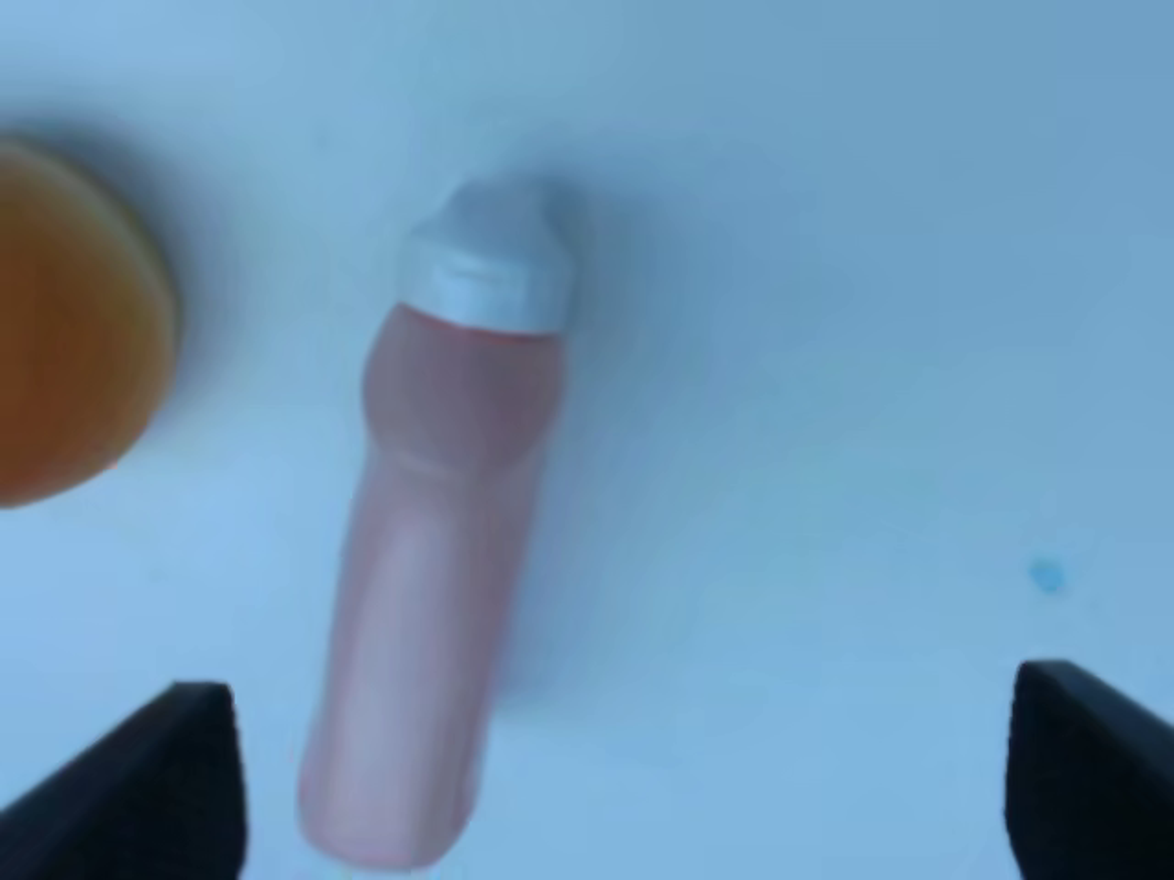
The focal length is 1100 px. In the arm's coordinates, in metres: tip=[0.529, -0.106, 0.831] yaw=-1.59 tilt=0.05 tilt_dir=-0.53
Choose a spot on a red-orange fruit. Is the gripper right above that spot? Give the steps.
Red-orange fruit: pixel (65, 330)
Going straight down, the gripper lands at: (595, 440)
Gap right in the image ≈ -0.080 m
Gap up in the image ≈ 0.030 m
Image right, in the arm's axes = (cos(yaw), sin(yaw)) = (cos(-1.59), sin(-1.59)) = (-0.019, -1.000)
Image up, in the arm's axes = (-sin(yaw), cos(yaw)) = (1.000, -0.019)
Move = gap right × image right + gap up × image up = -0.080 × (-0.019, -1.000) + 0.030 × (1.000, -0.019) = (0.032, 0.079) m
Target = tip + move = (0.529, -0.106) + (0.032, 0.079) = (0.561, -0.027) m
Distance to move = √(0.032² + 0.079²) = 0.085 m
Lined up (within 0.02 m)? 0.085 ≥ 0.02, so no
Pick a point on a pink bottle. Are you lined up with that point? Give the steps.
Pink bottle: pixel (450, 587)
Going straight down, the gripper lands at: (595, 440)
Gap right in the image ≈ -0.024 m
Gap up in the image ≈ -0.009 m
Image right, in the arm's axes = (cos(yaw), sin(yaw)) = (cos(-1.59), sin(-1.59)) = (-0.019, -1.000)
Image up, in the arm's axes = (-sin(yaw), cos(yaw)) = (1.000, -0.019)
Move = gap right × image right + gap up × image up = -0.024 × (-0.019, -1.000) + (-0.009) × (1.000, -0.019) = (-0.009, 0.024) m
Target = tip + move = (0.529, -0.106) + (-0.009, 0.024) = (0.520, -0.082) m
Distance to move = √((-0.009)² + 0.024²) = 0.026 m
Lined up (within 0.02 m)? 0.026 ≥ 0.02, so no
